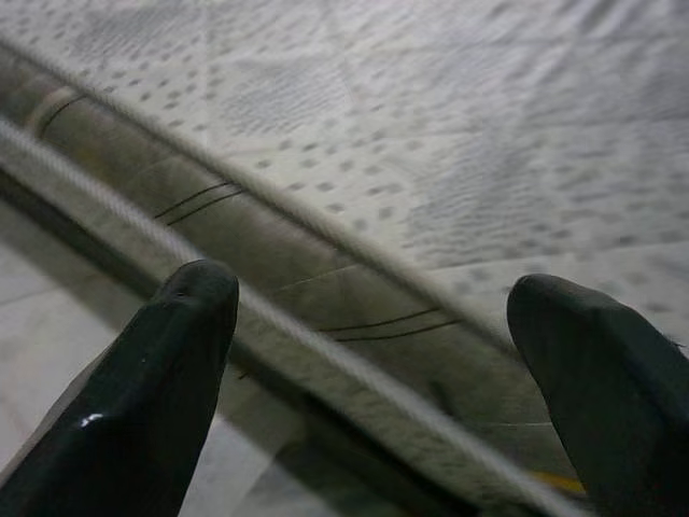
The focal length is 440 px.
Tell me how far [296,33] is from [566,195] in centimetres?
23.4

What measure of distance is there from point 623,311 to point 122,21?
0.41 meters

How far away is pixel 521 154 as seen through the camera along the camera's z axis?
27.1 cm

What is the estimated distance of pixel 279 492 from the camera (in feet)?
1.86

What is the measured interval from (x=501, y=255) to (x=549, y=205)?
0.165 ft

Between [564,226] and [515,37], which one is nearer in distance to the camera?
[564,226]

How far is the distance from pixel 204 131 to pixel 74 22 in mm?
179

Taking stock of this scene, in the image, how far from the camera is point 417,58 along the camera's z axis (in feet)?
1.07

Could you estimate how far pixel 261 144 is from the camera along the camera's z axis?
270mm

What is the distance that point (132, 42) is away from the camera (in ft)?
1.09

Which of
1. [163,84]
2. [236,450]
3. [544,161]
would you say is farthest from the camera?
[236,450]

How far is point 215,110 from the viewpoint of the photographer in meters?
0.29

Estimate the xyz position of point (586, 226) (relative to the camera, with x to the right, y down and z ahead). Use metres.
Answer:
(0.130, -0.017, 0.239)

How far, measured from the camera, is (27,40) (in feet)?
1.08

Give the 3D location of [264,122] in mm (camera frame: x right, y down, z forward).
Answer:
(-54, -87, 282)

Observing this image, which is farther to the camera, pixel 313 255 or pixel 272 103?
pixel 272 103

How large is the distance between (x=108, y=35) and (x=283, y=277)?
0.25m

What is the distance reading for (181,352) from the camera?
0.217 feet

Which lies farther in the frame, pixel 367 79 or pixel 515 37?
pixel 515 37

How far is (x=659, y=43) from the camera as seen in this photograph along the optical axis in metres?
0.35

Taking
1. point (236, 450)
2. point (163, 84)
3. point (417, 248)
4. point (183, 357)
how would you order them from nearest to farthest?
point (183, 357)
point (417, 248)
point (163, 84)
point (236, 450)

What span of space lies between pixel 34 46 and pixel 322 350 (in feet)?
1.02

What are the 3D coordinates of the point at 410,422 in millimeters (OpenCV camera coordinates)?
(37, 100, 265)
